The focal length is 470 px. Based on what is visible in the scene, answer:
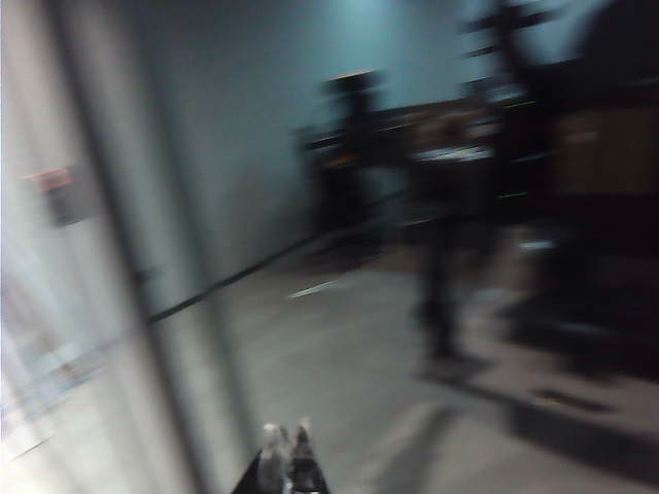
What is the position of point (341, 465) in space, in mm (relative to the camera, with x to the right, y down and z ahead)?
(12, 448, 955)

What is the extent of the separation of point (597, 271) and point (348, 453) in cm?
85.0

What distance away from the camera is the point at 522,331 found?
1197 millimetres

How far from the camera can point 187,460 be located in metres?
0.769

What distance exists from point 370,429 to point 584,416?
0.434m

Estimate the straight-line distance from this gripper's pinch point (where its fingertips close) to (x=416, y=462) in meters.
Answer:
0.934

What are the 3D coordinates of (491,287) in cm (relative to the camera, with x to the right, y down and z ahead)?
(48.8, 13.2, 146.3)

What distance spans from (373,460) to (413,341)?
44.5 centimetres

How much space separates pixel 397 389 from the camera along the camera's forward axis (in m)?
1.151

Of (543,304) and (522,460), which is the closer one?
(522,460)

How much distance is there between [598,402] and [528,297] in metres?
0.399

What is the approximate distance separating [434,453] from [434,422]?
0.086m

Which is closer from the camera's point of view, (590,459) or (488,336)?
(590,459)

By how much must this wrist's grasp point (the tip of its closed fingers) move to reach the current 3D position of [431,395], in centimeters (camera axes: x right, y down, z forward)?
(23.7, 31.7, 101.0)

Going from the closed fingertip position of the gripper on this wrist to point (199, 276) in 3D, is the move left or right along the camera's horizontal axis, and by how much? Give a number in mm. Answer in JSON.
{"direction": "left", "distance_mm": 192}

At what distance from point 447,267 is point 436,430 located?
371 millimetres

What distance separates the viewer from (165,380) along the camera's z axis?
728mm

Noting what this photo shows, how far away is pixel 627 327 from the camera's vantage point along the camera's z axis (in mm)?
1065

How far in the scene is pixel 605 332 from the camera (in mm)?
1010

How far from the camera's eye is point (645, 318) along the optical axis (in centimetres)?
108.9

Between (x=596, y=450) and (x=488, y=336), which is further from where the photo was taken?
(x=488, y=336)

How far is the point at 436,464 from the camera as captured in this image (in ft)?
2.992

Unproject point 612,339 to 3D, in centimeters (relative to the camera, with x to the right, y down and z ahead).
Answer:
(59.5, 20.2, 101.1)

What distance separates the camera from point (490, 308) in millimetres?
1365
